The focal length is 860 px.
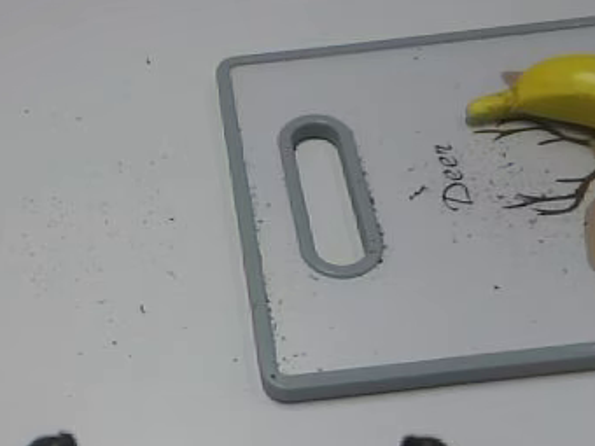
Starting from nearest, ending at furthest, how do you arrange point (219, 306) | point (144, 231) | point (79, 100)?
point (219, 306), point (144, 231), point (79, 100)

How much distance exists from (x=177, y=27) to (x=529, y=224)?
0.797 ft

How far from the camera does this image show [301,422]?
14.21 inches

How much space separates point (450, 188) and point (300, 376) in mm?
134

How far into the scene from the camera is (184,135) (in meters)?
0.47

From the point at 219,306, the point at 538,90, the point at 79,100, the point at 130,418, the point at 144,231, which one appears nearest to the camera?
the point at 130,418

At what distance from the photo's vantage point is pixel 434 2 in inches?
21.39

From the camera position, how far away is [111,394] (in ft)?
1.20

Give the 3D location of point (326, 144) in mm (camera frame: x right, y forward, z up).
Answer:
(15, 464, 42)

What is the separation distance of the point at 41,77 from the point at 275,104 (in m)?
0.14

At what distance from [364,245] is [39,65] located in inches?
9.08

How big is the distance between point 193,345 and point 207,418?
3.8cm

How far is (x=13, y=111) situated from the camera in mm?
479

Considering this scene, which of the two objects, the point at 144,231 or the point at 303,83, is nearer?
the point at 144,231

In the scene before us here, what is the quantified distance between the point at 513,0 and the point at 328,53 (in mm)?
124

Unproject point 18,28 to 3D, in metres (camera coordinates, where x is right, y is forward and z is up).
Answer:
(-0.172, 0.526, 0.120)

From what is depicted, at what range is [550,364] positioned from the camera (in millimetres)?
375

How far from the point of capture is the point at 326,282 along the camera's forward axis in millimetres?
400

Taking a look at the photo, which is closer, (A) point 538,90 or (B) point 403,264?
(B) point 403,264

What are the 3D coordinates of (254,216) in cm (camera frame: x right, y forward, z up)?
(-2.1, 42.7, 0.3)

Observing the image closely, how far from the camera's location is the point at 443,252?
41.2cm

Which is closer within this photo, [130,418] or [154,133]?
[130,418]

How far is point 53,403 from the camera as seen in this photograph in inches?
14.24
